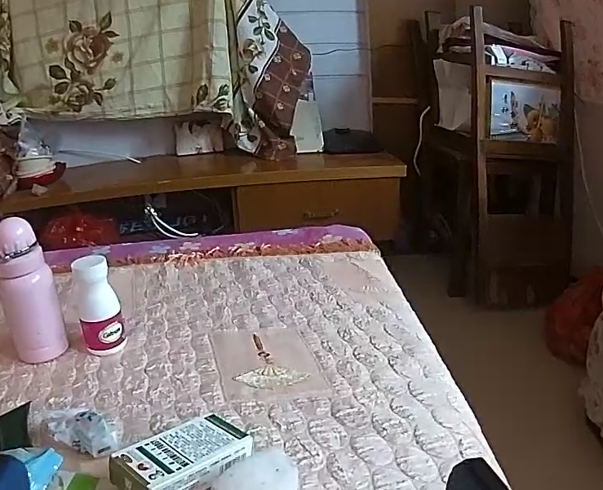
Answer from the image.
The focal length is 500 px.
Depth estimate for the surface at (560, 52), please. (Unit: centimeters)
The depth of the surface at (560, 52) is 138.9 cm.
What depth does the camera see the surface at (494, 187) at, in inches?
In this image, the depth of the surface at (494, 187) is roughly 58.7 in.
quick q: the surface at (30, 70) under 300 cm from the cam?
yes
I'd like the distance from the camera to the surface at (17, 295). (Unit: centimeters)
In this image, the depth of the surface at (17, 295) is roughly 47.7 cm.
